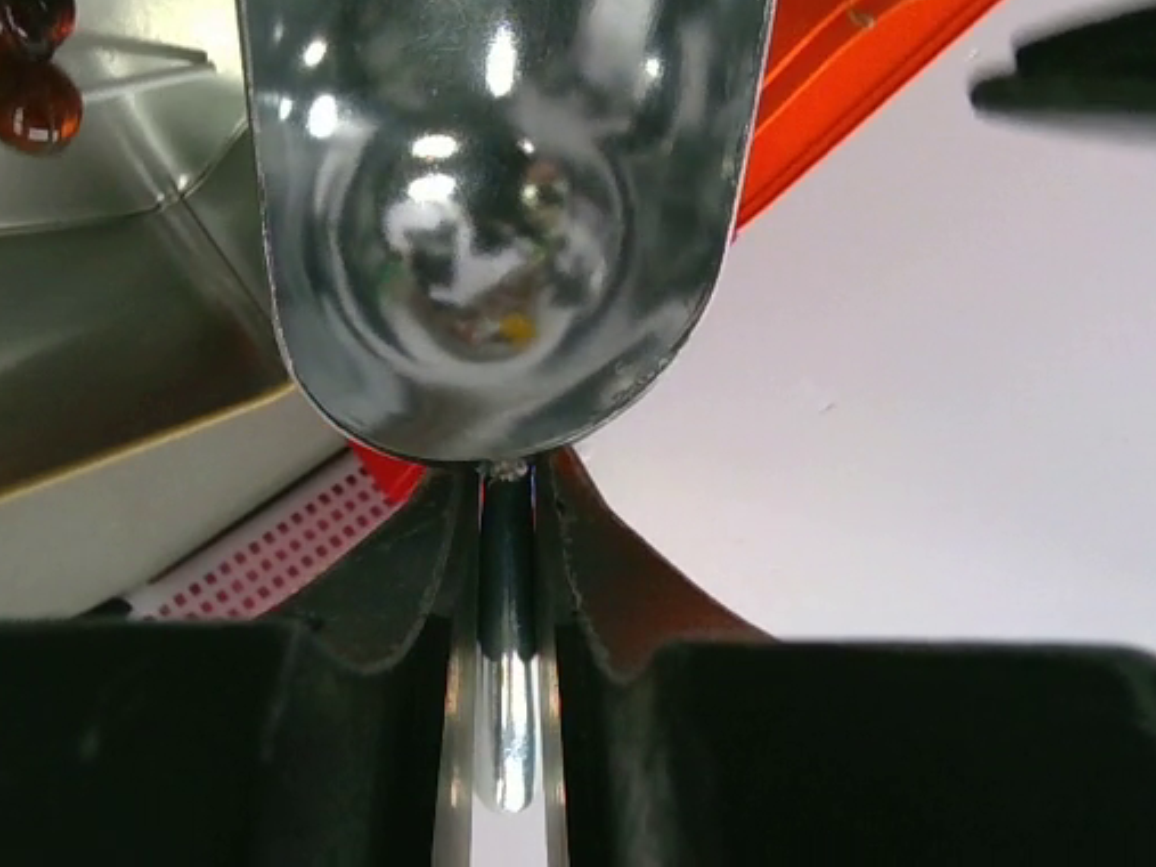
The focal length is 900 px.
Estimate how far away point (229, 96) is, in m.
0.174
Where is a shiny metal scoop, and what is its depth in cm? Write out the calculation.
Pixel: (507, 35)
Edges: (251, 117), (751, 117)
Apparent size = 751 - 251 = 500 px
True size ≈ 5.9 cm
Depth = focal length × true size / apparent size = 900 × 5.9 / 500 = 10.6 cm
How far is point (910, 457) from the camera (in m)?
0.550
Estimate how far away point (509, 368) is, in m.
0.114
